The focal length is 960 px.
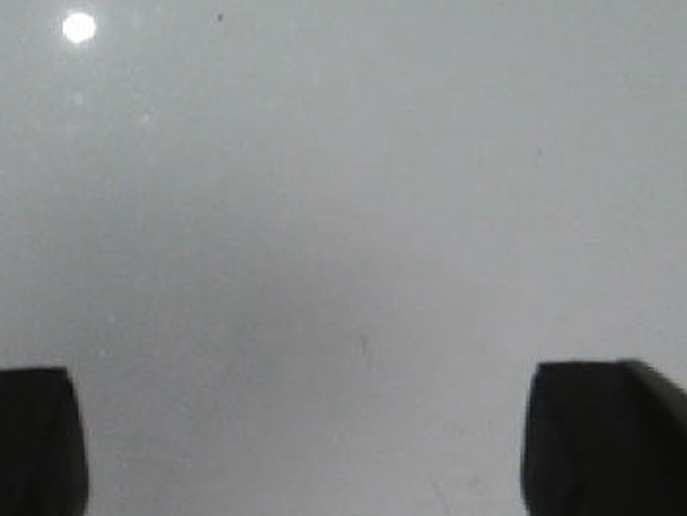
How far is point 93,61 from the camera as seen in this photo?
0.386 meters

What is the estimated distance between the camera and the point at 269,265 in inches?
14.46

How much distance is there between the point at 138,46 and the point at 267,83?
0.185 feet

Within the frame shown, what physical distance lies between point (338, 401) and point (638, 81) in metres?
0.179

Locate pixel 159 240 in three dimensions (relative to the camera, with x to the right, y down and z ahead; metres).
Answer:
(-0.070, -0.007, 0.367)

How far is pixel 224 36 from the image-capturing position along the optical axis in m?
0.393

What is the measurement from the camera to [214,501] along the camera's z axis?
1.127ft

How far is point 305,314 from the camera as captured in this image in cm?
36.3

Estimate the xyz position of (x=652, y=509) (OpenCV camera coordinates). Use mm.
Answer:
(27, 22, 90)

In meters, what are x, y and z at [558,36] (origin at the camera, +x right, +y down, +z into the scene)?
(0.089, -0.092, 0.402)

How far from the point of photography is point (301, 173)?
0.378 metres

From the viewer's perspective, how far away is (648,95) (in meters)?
0.397

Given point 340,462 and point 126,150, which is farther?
point 126,150

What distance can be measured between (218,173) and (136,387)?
8.8 centimetres

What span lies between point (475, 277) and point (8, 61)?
20.7 centimetres

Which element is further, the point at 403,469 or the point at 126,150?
the point at 126,150

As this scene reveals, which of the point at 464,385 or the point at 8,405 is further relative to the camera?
the point at 464,385

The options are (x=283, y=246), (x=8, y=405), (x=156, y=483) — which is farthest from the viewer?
(x=283, y=246)

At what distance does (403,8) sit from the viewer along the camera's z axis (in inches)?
15.81

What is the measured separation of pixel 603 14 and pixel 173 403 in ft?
0.773

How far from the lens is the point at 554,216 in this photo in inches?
14.95

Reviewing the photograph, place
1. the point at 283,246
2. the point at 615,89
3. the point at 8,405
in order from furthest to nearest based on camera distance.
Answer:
the point at 615,89 > the point at 283,246 > the point at 8,405
